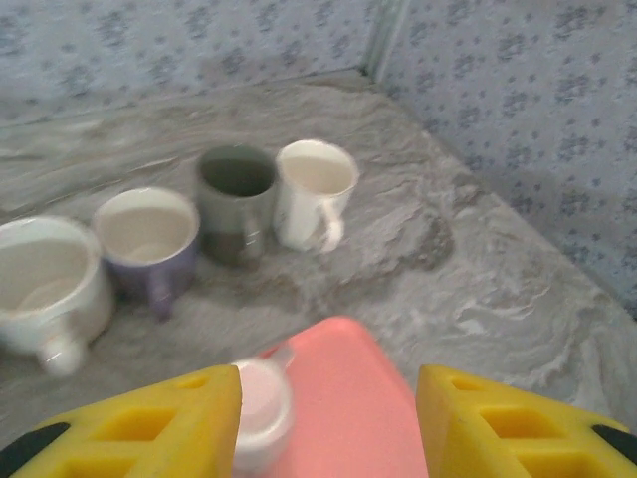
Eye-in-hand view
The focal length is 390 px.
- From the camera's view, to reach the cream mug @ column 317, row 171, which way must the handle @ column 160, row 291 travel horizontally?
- right
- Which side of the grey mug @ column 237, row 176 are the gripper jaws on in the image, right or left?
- right
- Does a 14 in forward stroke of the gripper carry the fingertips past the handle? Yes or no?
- yes
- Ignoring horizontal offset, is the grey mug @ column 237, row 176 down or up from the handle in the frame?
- up
